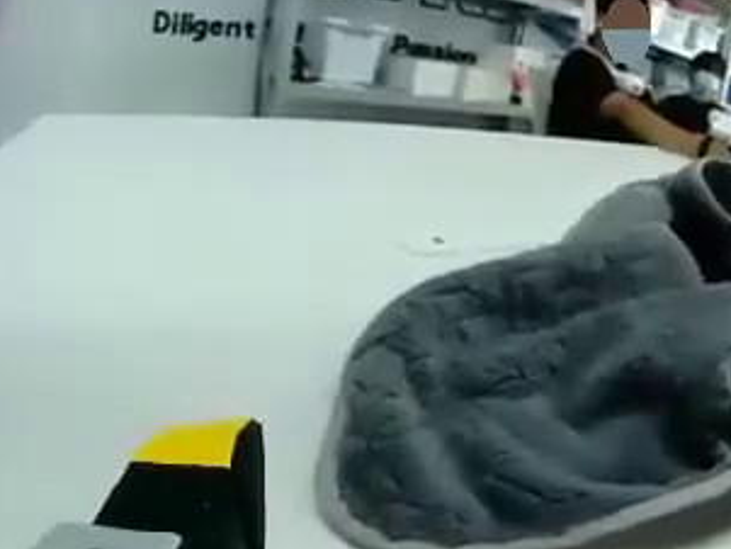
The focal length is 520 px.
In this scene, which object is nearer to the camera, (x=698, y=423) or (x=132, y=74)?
(x=698, y=423)

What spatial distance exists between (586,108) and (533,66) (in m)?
0.917

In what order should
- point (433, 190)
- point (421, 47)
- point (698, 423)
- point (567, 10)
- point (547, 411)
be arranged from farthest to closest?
point (421, 47)
point (567, 10)
point (433, 190)
point (547, 411)
point (698, 423)

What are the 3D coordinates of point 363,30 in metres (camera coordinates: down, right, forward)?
(-1.041, -0.053, 2.068)

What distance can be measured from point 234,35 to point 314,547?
255.2cm

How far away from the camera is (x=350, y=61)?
213.6 cm

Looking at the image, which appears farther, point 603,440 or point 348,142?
point 348,142

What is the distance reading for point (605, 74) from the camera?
1492 millimetres

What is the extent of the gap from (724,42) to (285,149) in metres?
3.566

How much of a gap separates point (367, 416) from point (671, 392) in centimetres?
13.0

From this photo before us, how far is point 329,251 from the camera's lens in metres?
0.397

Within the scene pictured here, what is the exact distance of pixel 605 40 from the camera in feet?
5.031

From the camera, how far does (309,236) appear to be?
0.416 m

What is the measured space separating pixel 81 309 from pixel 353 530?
0.205m

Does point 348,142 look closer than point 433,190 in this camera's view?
No

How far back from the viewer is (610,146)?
1.192 metres

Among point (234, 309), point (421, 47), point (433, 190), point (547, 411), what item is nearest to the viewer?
point (547, 411)

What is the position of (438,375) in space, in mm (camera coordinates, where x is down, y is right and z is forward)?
(46, 32, 231)

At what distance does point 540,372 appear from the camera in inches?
8.99

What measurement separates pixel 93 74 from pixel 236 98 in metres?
0.770

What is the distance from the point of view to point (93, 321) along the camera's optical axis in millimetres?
266

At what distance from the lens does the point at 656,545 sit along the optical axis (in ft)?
0.502

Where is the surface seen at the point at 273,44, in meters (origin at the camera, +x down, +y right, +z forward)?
(-1.081, -0.503, 2.330)
